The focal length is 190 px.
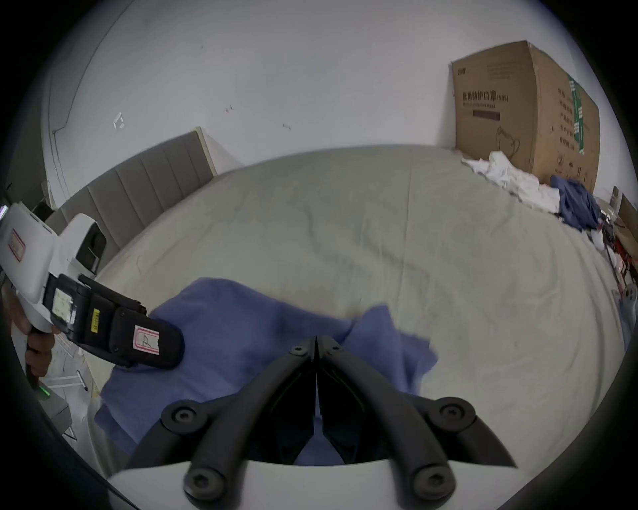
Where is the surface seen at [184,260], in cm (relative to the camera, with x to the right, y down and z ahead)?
(-27.9, 1.1, 32.7)

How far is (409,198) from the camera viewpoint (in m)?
0.346

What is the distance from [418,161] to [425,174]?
155 millimetres

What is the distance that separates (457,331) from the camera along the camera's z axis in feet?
0.475

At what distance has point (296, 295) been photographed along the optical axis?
0.220 metres

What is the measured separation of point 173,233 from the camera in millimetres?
459

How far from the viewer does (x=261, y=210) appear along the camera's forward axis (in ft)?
1.379

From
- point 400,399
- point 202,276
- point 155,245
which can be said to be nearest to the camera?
point 400,399

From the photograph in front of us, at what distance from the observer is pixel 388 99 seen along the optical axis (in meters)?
0.685

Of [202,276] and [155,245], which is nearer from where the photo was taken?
[202,276]

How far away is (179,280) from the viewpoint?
0.917 ft

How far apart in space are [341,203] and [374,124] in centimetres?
74.8

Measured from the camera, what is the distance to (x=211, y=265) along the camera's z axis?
0.969ft

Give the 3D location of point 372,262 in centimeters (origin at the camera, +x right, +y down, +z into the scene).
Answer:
(6.8, 0.9, 23.7)

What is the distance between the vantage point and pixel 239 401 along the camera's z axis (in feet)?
0.157

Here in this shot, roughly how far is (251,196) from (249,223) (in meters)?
0.177

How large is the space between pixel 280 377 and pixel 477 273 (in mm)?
251

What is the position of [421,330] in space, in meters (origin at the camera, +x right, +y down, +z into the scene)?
(0.099, 0.073, 0.158)

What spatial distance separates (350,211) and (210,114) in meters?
1.202

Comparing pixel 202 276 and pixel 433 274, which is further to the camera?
pixel 202 276

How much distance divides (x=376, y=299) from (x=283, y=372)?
0.487ft

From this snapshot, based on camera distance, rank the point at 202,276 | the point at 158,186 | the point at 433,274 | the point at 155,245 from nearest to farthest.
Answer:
the point at 433,274 → the point at 202,276 → the point at 155,245 → the point at 158,186

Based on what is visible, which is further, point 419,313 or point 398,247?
point 398,247
